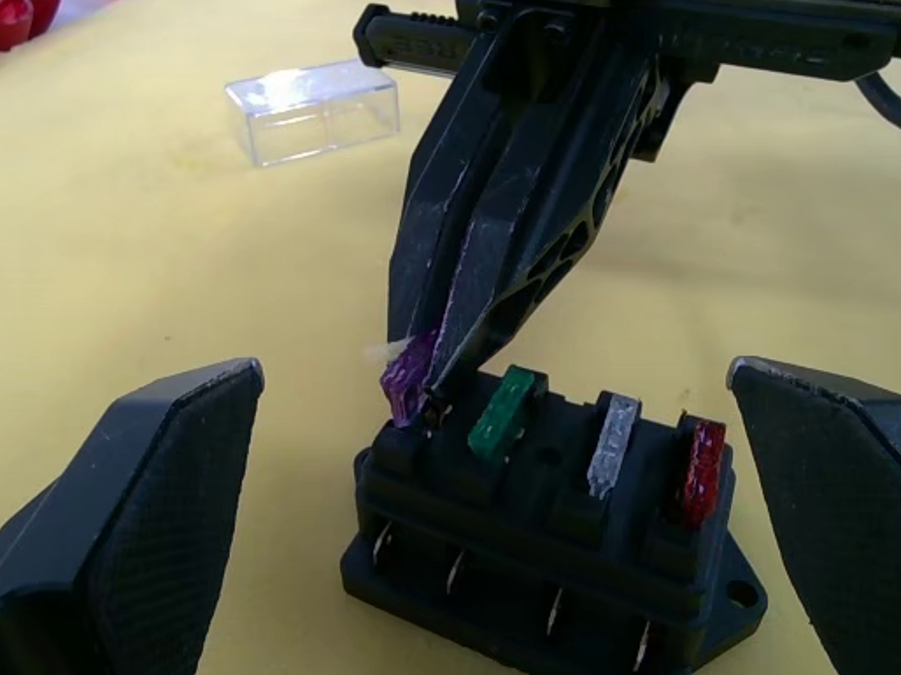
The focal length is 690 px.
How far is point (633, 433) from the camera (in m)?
0.123
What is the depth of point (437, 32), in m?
0.155
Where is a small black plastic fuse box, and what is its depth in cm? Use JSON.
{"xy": [546, 530], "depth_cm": 11.3}
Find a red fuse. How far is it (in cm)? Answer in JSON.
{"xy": [698, 495], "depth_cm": 10.8}
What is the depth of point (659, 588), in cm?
10.6
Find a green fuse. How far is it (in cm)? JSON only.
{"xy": [498, 428], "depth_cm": 11.7}
